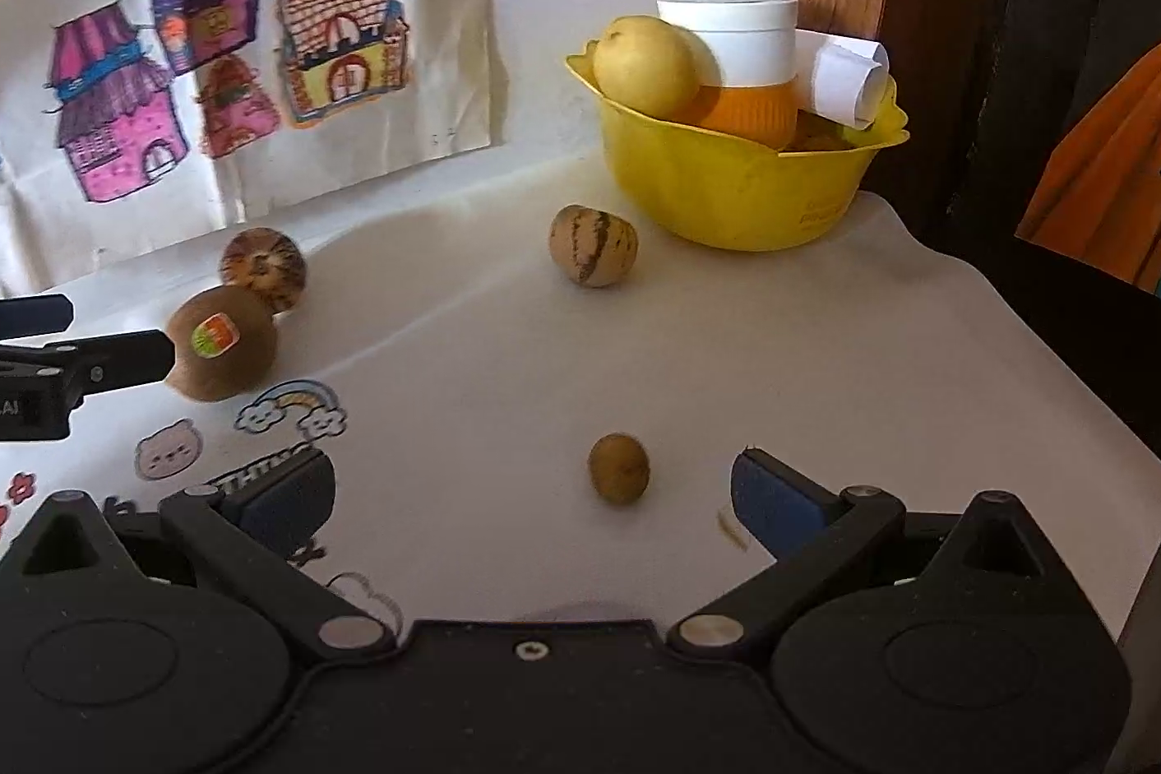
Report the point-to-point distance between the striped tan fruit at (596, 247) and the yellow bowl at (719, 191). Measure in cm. 7.4 cm
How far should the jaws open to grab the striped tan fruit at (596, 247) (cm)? 4.8 cm
